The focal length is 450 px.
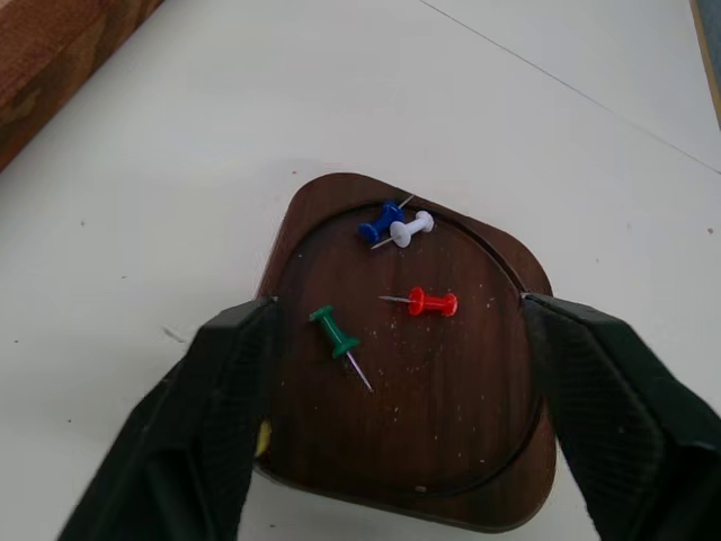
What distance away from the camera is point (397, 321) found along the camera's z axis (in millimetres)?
146

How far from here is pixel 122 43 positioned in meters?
0.139

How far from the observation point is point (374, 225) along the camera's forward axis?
153 millimetres

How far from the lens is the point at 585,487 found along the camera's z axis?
74mm

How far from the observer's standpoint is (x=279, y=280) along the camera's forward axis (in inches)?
5.22

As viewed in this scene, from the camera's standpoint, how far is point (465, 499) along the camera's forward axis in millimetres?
128

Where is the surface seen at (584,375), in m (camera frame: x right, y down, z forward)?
(0.038, 0.018, 0.074)

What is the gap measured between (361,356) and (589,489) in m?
0.074

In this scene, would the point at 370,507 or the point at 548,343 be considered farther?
the point at 370,507

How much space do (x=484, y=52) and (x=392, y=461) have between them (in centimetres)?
20.8

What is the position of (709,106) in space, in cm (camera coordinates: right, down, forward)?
(24.5, -11.5, 30.4)

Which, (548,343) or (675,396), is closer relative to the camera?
(675,396)

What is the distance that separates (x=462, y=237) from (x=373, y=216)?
0.037 metres

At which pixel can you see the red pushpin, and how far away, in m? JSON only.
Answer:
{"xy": [432, 302], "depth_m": 0.151}

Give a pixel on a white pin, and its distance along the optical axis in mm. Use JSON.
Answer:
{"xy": [411, 228], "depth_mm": 155}

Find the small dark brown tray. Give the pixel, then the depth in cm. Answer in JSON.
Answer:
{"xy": [451, 428], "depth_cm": 13.6}

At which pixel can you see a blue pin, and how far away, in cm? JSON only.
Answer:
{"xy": [381, 219], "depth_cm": 15.4}

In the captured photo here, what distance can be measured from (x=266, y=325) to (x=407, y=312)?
61 mm

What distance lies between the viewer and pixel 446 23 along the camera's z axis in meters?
0.228

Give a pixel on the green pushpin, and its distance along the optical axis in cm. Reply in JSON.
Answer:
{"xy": [339, 337], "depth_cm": 13.1}

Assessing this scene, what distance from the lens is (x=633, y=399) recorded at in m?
0.062

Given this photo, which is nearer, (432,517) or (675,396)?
(675,396)
